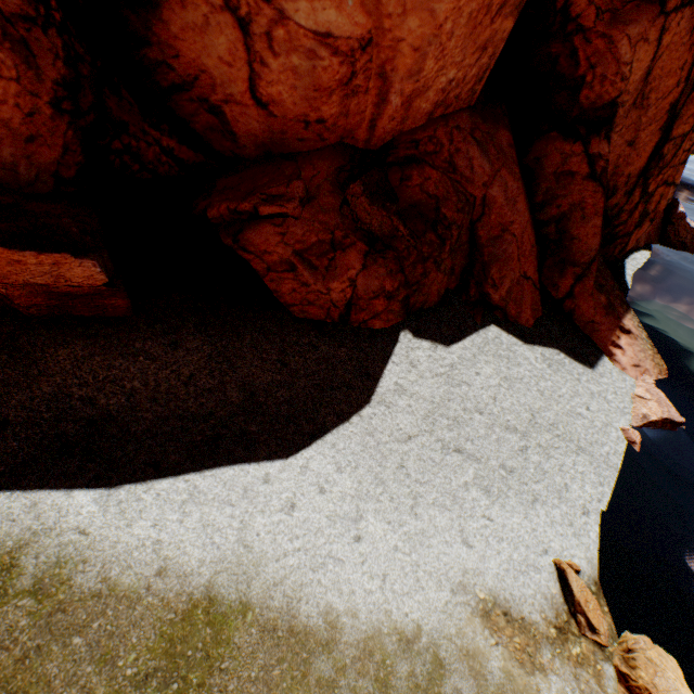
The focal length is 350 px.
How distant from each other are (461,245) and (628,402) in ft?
30.5

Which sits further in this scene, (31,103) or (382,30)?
(382,30)

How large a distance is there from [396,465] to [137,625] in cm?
561

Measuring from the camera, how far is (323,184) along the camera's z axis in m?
10.4

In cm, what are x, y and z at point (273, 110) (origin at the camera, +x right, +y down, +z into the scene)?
(-234, -759, 1111)

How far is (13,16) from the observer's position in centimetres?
774

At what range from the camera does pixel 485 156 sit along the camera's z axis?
1195 centimetres

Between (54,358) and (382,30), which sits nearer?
(54,358)

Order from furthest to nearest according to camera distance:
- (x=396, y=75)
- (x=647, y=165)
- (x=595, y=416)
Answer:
(x=647, y=165) → (x=595, y=416) → (x=396, y=75)

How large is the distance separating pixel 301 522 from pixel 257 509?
93cm

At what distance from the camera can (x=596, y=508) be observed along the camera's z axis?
33.3 feet

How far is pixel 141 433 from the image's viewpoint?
24.9 feet

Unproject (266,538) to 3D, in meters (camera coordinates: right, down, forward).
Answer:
(-1.56, 3.68, 6.68)

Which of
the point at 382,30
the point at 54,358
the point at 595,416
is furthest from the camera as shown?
the point at 595,416

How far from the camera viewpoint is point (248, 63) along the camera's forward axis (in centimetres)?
1022

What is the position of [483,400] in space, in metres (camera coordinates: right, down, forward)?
(4.03, 1.59, 10.27)

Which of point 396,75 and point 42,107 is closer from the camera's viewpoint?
point 42,107

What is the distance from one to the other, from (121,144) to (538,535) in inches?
619

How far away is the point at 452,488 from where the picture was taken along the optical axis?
8.50 meters

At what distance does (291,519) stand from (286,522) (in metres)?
0.09

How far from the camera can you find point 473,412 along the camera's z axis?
994cm

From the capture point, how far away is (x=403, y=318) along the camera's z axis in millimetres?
10641

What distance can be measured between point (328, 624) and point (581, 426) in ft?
33.5
